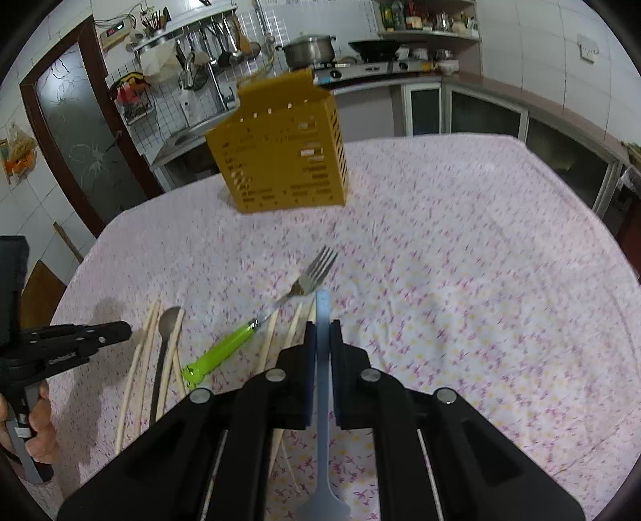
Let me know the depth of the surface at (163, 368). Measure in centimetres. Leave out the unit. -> 19.3
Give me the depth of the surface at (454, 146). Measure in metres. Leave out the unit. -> 0.352
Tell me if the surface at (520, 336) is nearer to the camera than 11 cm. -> no
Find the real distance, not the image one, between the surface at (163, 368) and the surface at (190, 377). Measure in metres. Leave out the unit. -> 0.051
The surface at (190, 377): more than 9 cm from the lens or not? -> yes
